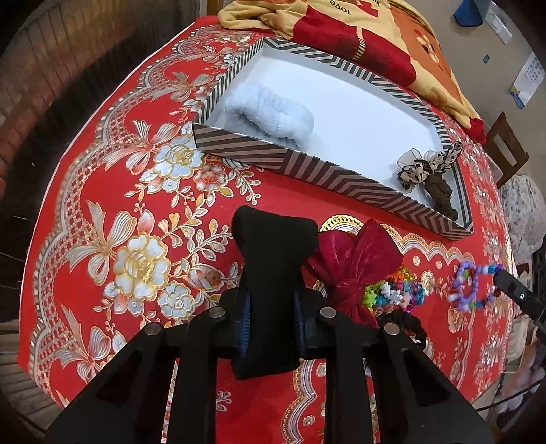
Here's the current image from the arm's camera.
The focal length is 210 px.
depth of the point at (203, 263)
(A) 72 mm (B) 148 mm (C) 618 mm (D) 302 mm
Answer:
B
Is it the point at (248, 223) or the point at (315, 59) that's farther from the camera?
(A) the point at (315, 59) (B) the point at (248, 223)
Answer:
A
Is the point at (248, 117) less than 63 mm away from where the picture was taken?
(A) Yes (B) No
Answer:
B
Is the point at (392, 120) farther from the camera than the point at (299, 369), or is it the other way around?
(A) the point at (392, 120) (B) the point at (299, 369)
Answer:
A
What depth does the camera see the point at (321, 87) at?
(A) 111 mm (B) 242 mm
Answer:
B
